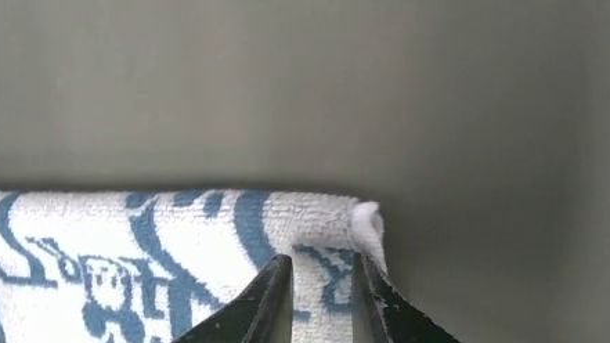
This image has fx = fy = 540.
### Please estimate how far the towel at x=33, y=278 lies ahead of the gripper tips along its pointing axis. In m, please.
About 0.034 m.

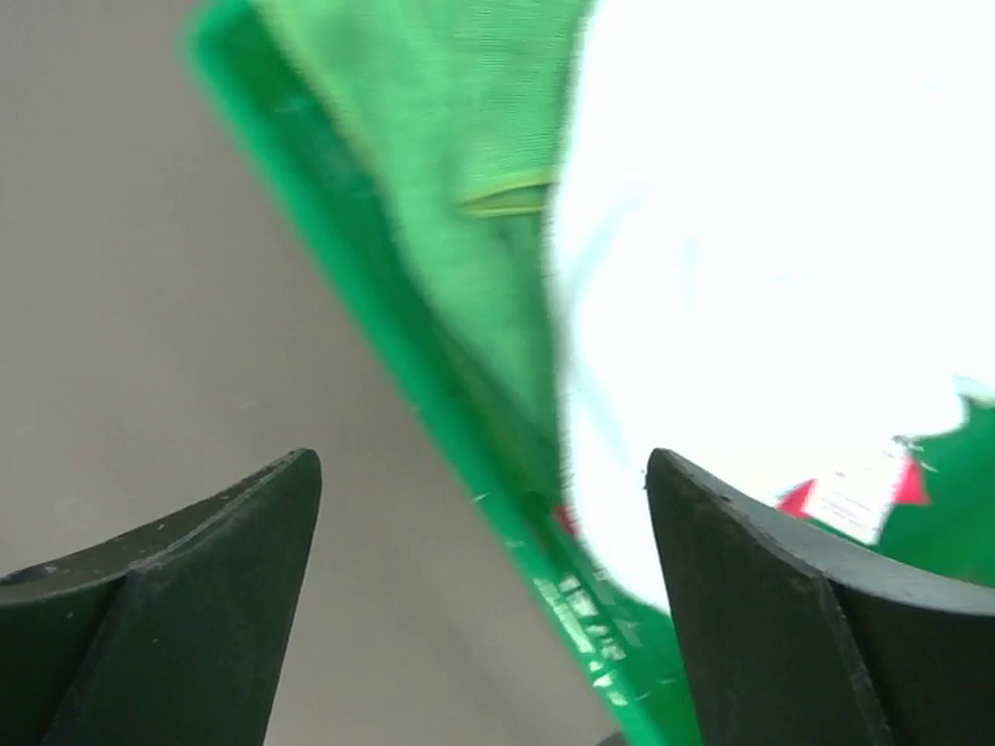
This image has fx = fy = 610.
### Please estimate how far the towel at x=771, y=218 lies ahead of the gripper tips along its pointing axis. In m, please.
About 0.084 m.

